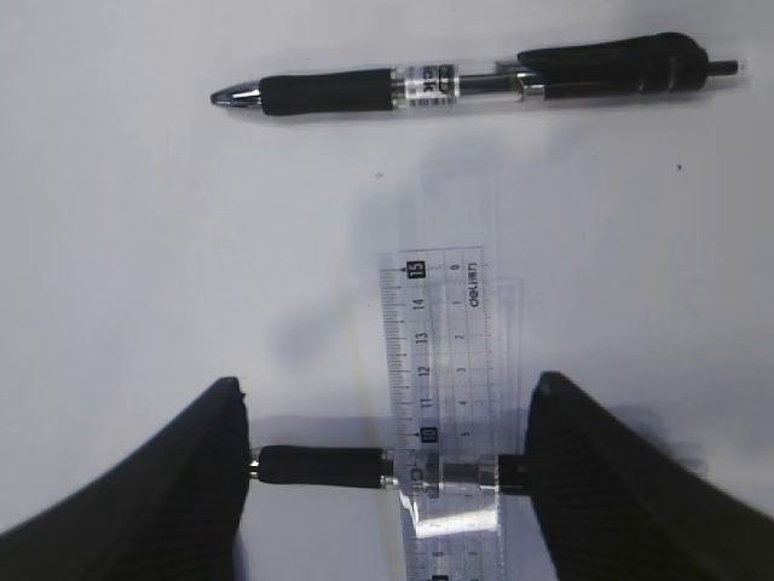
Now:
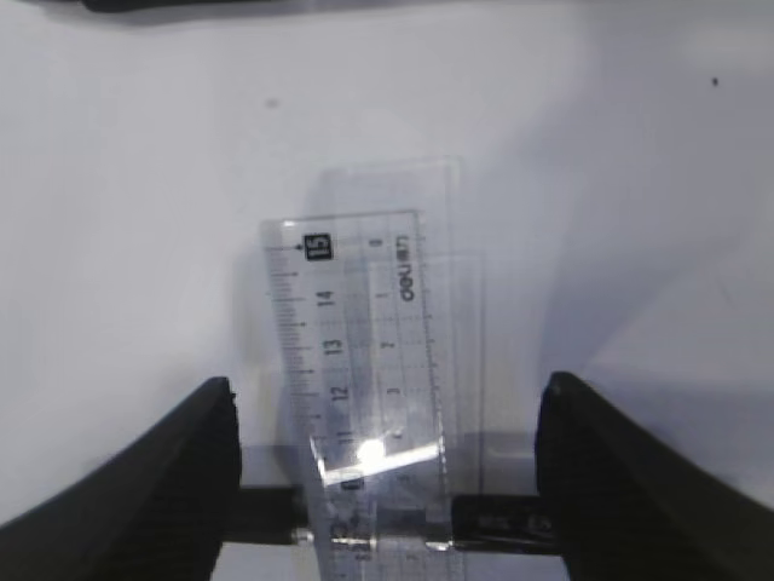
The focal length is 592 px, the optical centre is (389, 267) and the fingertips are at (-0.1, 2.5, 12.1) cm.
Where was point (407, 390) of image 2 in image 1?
[471, 369]
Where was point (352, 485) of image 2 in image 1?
[429, 439]
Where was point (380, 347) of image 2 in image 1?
[454, 338]
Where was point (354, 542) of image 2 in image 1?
[427, 485]
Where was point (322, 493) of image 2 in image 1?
[406, 445]
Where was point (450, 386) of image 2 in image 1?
[497, 372]
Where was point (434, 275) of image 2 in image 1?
[490, 292]
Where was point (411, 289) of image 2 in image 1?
[477, 299]
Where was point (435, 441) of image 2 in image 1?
[489, 406]
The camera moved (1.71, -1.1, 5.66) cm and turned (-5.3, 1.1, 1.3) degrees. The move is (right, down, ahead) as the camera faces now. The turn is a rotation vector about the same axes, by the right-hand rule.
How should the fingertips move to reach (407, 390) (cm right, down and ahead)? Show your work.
Match in image 1: (471, 369)
Lens distortion: small
Corrected for the turn = (471, 369) rotated by (5.3, -1.1, -1.3) degrees = (460, 311)
Shift in y = 311 - 390 = -79 px
Pixels from centre = 311 - 267 = 44 px
Depth = (focal length * move down - pixels from centre * move ahead) / shift = (592 * (-1.1) - 44 * 5.66) / (-79) = (-651.2 - 249.04) / (-79) = -900.24 / (-79) = 11.4 cm
Right of the camera = (x - centre x) * depth / focal length = (407 - 389) * 11.4 / 592 = 0.3 cm
Down from the camera = (y - centre y) * depth / focal length = (390 - 267) * 11.4 / 592 = 2.4 cm
From the fingertips = (right, down, depth) - fingertips = (0.3, 2.4, 11.4) - (-0.1, 2.5, 12.1) = (0.4, -0.1, -0.7) cm
Would the fingertips close on that exact spot? yes
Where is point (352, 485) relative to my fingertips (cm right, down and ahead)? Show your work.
Match in image 1: (429, 439)
Lens distortion: small
Corrected for the turn = (429, 439) rotated by (5.3, -1.1, -1.3) degrees = (420, 380)
Shift in y = 380 - 485 = -105 px
Pixels from centre = 380 - 267 = 113 px
Depth = (focal length * move down - pixels from centre * move ahead) / shift = (592 * (-1.1) - 113 * 5.66) / (-105) = (-651.2 - 639.58) / (-105) = -1290.78 / (-105) = 12.3 cm
Right of the camera = (x - centre x) * depth / focal length = (352 - 389) * 12.3 / 592 = -0.8 cm
Down from the camera = (y - centre y) * depth / focal length = (485 - 267) * 12.3 / 592 = 4.5 cm
From the fingertips = (right, down, depth) - fingertips = (-0.8, 4.5, 12.3) - (-0.1, 2.5, 12.1) = (-0.7, 2.0, 0.2) cm
Would the fingertips close on that exact spot? no
